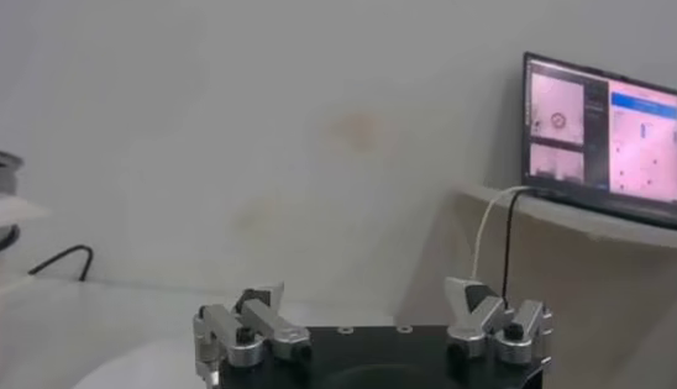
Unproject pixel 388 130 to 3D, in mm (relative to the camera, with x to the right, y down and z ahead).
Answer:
(90, -115, 728)

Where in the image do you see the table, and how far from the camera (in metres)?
(110,320), 0.559 metres

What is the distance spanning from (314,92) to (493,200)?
342mm

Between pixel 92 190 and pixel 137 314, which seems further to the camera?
pixel 92 190

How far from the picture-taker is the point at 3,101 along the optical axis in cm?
63.8

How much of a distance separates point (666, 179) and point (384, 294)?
1.978 feet

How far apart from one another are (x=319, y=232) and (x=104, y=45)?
1.522 ft

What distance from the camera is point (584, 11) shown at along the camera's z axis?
2.567 feet

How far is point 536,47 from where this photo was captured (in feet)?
2.523

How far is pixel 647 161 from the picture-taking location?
30.51 inches

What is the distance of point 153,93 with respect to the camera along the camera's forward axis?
0.669 meters

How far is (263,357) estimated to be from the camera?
0.151 meters

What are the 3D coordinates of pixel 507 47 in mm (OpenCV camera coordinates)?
(318, -277, 757)

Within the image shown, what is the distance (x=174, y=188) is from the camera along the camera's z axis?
0.677 metres

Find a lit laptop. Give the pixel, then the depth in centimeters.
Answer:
(605, 140), 75.3 centimeters

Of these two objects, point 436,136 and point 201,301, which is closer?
point 201,301

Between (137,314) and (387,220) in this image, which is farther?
(387,220)

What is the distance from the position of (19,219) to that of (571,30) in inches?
35.76

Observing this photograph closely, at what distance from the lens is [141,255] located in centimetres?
68.0
